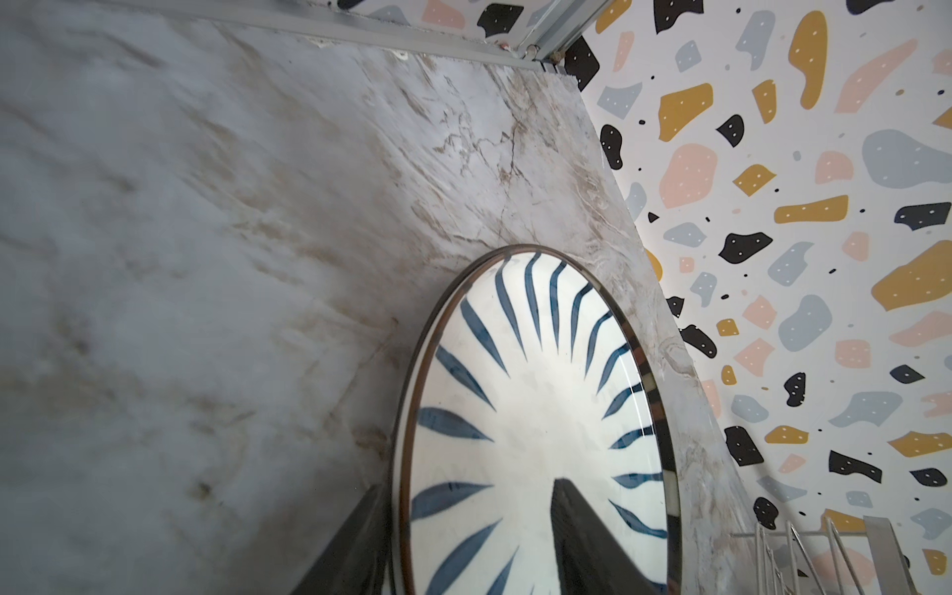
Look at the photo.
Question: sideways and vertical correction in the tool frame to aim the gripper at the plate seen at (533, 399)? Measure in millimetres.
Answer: 32 right, 28 down

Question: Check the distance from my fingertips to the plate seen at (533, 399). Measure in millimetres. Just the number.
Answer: 83

